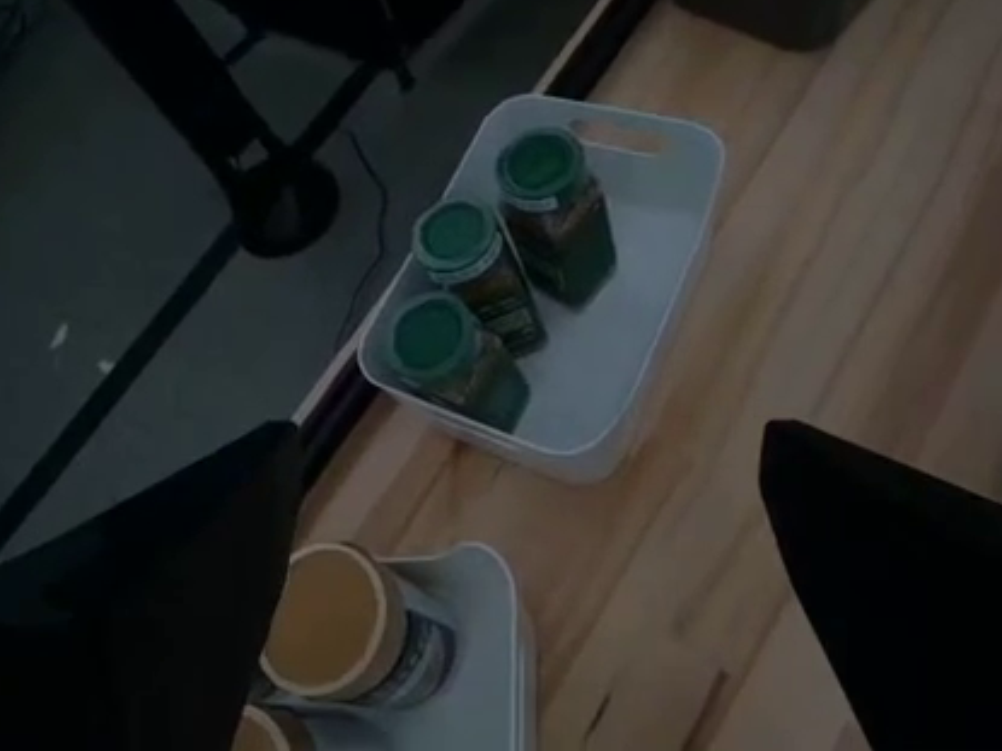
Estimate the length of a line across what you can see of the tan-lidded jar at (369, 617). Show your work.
Real span ~ 5.1 cm
Opposite edges: (344, 700), (384, 569)
Span in the image = sqrt((384 - 344)**2 + (700 - 569)**2) = 137 px
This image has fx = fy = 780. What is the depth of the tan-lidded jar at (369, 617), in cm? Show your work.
Depth = focal length * real span / span in the image = 780 * 5.1 / 137 = 29.0 cm
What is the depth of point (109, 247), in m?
1.824
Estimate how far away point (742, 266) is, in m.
0.454
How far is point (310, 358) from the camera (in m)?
1.523
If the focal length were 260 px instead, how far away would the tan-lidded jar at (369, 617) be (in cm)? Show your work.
Depth = focal length * real span / span in the image = 260 * 5.1 / 137 = 9.7 cm
